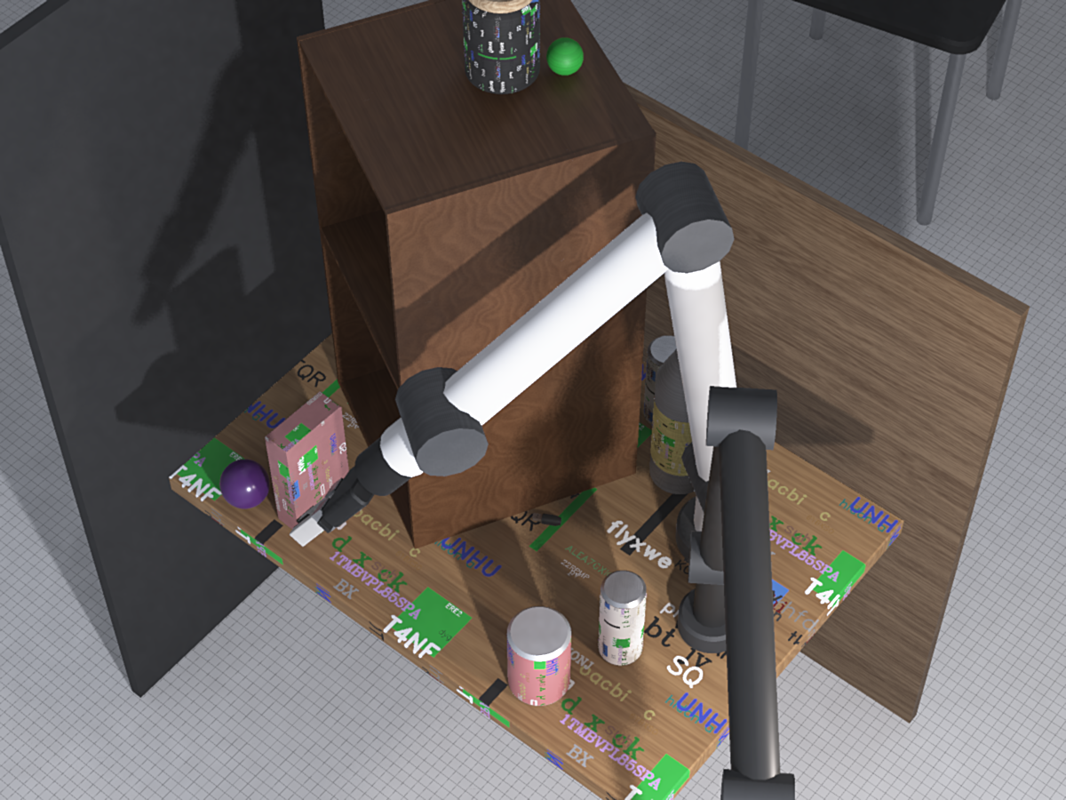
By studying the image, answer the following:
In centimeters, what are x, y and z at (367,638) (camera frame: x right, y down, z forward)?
(-26.9, 38.8, 346.9)

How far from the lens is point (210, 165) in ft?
9.22

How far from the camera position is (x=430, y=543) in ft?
8.74

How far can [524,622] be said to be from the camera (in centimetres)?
246.3

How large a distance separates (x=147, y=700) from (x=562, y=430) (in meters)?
1.13

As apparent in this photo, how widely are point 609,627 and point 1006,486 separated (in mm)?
1373

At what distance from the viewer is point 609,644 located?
251.9 cm

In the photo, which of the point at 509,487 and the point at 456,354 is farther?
the point at 509,487

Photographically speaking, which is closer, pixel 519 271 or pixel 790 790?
pixel 790 790

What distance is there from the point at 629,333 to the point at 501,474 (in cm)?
25.3

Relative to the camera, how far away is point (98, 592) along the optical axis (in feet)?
11.57

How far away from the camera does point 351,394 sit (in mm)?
2802

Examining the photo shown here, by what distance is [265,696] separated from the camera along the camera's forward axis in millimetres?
3403

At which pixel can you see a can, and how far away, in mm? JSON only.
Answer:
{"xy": [622, 617], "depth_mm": 2465}

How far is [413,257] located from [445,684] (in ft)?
1.93

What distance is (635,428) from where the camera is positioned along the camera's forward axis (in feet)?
8.70

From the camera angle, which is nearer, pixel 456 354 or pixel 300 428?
pixel 456 354

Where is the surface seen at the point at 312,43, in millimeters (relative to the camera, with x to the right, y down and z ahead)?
(-242, -391, 2338)
